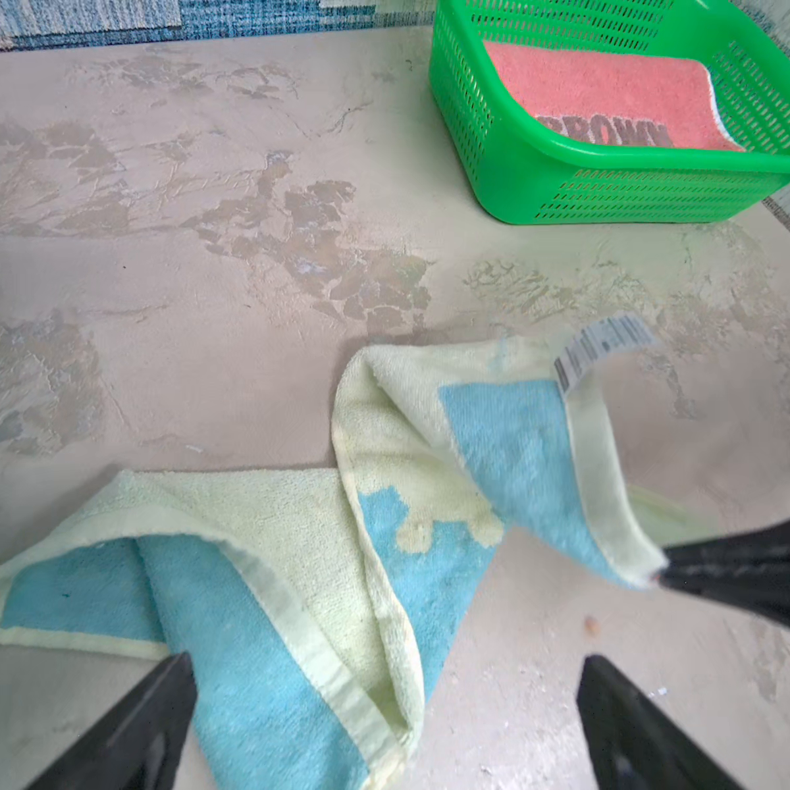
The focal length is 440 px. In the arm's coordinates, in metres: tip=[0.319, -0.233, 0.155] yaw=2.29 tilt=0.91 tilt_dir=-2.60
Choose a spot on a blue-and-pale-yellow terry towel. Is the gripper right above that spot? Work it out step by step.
Blue-and-pale-yellow terry towel: at (309, 577)
Going straight down, the gripper lands at: (320, 614)
Gap right in the image ≈ -0.007 m
Gap up in the image ≈ 0.017 m
Image right, in the arm's axes = (cos(yaw), sin(yaw)) = (cos(2.29), sin(2.29)) = (-0.659, 0.752)
Image up, in the arm's axes = (-sin(yaw), cos(yaw)) = (-0.752, -0.659)
Move = gap right × image right + gap up × image up = -0.007 × (-0.659, 0.752) + 0.017 × (-0.752, -0.659) = (-0.008, -0.016) m
Target = tip + move = (0.319, -0.233) + (-0.008, -0.016) = (0.311, -0.249) m
Length of the move = √((-0.008)² + (-0.016)²) = 0.018 m
Lined up (within 0.02 m)? 0.018 < 0.02, so yes
